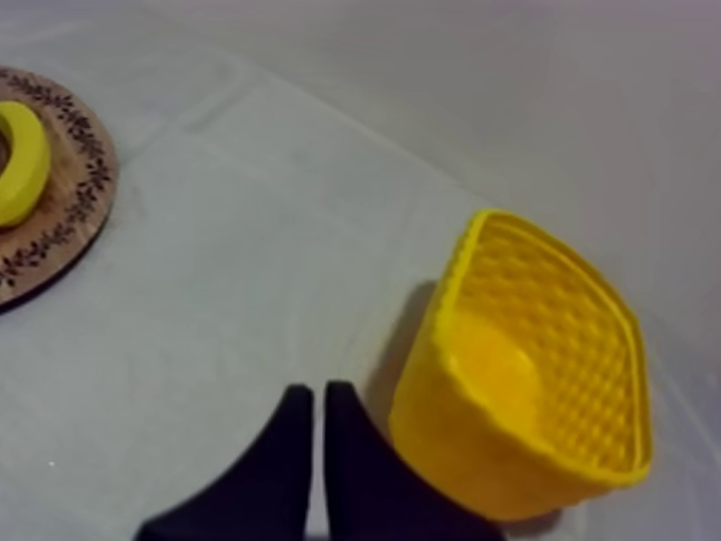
Which is nearer to the camera, would you say: the surface at (431, 125) or the surface at (170, 417)?
a: the surface at (431, 125)
b: the surface at (170, 417)
b: the surface at (170, 417)
distance the surface at (58, 338) and the surface at (431, 125)
a: 46.9cm
b: 73.6cm
a: 46.9cm
How far is the surface at (564, 65) from me, looking through this camera?
a: 55.3cm
b: 36.9cm
a: 55.3cm
Give the depth of the surface at (58, 338) relative to the camera.
a: 14.1cm
b: 31.1cm
c: 21.0cm
d: 46.1cm
b: 31.1cm
Is the surface at (210, 48) nearer to the point the photo was taken from than the surface at (76, 173)?
a: Yes
b: No
b: No
